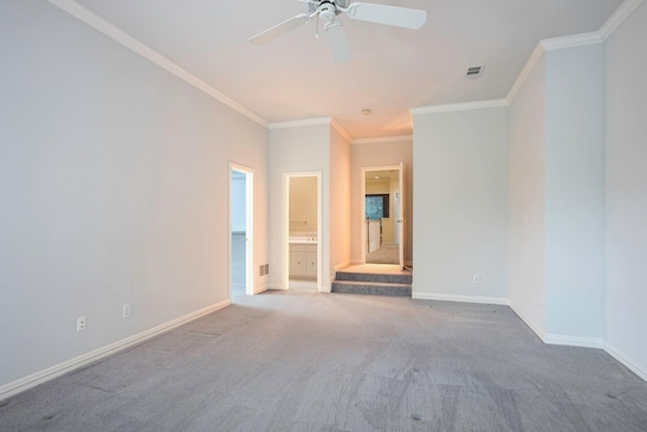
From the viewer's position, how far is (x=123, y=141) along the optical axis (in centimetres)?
297

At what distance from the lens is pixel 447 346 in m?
3.10

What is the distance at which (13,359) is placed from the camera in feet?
7.00

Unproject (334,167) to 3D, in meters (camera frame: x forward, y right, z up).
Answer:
(5.66, 0.18, 0.86)

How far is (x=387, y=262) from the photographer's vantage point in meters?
7.08

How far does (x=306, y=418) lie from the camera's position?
1915mm

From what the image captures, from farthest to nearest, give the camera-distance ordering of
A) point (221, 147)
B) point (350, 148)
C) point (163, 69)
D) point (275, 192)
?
point (350, 148) > point (275, 192) > point (221, 147) > point (163, 69)

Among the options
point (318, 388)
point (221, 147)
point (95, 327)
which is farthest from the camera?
point (221, 147)

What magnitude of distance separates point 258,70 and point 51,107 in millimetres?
2024

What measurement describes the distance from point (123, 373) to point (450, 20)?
4.01 meters

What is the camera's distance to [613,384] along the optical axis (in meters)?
2.36

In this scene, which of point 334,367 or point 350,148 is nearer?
point 334,367

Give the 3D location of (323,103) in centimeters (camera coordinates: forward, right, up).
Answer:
(472, 0, 167)

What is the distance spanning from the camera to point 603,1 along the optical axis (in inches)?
102

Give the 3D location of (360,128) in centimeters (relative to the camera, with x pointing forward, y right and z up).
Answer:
(605, 69, 166)

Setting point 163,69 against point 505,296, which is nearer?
point 163,69

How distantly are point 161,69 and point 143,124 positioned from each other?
706 millimetres

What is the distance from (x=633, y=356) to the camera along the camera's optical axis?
2.55 m

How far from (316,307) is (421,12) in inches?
144

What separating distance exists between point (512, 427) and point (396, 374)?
0.84 metres

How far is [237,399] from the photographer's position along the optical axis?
6.95ft

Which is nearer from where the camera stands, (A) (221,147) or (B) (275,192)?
(A) (221,147)

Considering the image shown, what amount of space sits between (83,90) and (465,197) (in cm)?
474
